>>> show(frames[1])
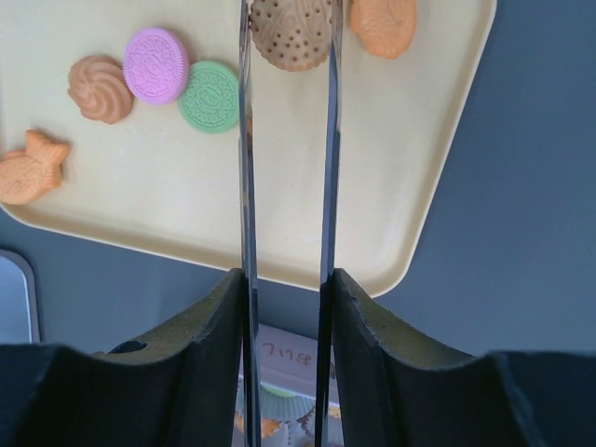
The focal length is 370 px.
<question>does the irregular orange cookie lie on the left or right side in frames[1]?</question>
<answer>Left</answer>
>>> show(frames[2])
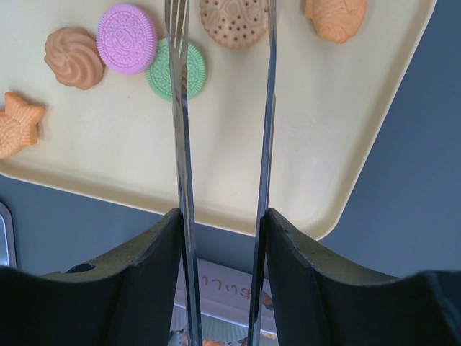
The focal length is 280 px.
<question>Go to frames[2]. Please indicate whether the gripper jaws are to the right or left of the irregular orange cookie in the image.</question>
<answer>Left</answer>
